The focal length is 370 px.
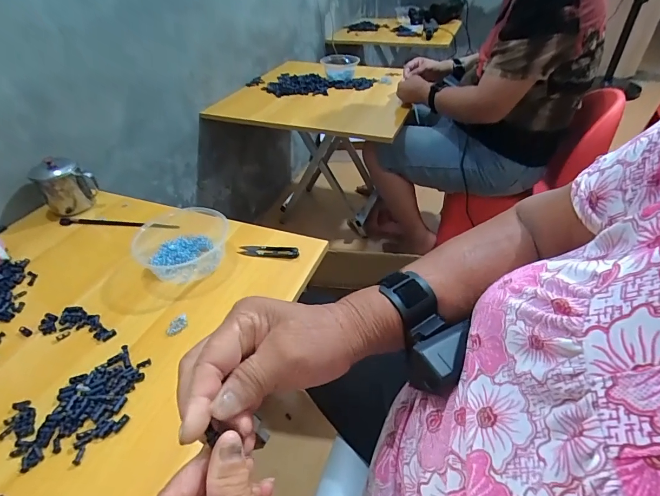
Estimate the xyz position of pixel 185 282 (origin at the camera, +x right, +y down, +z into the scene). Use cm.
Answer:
(-22.4, 5.3, 57.3)

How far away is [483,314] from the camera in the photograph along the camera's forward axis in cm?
25.4

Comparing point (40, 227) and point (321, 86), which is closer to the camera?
point (40, 227)

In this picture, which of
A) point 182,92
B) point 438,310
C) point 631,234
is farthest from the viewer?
point 182,92

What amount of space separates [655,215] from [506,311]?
0.297 ft

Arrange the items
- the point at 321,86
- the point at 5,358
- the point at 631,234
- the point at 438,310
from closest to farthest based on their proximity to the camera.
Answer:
the point at 631,234 < the point at 438,310 < the point at 5,358 < the point at 321,86

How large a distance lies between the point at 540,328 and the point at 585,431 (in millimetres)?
58

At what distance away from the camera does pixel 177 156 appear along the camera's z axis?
1.062 metres

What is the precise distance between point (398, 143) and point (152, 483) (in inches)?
36.82

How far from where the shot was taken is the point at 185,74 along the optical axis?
3.604 ft

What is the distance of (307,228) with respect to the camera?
152.9cm

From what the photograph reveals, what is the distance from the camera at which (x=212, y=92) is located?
1.170 m

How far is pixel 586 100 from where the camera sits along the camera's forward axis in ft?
3.166

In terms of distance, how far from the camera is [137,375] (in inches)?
17.56

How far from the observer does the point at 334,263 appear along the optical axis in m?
1.015

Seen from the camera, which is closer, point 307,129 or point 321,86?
point 307,129

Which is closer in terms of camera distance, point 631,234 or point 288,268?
point 631,234

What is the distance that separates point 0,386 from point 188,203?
2.459ft

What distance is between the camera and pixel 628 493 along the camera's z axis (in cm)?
13.5

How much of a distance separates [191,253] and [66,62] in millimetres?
551

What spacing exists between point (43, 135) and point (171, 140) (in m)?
0.297

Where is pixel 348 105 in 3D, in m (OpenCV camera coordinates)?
(0.057, -0.432, 1.117)

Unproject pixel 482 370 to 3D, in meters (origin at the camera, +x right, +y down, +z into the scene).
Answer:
(0.095, 0.076, 0.230)
